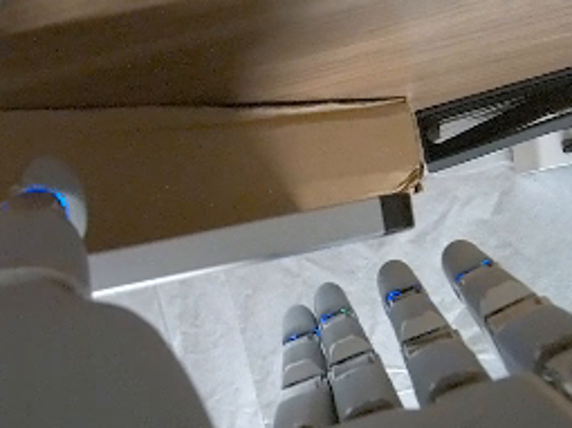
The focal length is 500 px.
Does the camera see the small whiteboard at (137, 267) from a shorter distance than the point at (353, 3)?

Yes.

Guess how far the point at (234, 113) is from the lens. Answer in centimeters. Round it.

I'd estimate 26cm.

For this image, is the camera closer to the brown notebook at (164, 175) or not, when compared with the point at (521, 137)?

Yes.

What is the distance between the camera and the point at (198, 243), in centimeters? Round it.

The depth is 14cm.

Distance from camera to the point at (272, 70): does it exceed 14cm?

Yes.

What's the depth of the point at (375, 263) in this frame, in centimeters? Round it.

The point at (375, 263) sits about 79cm away.

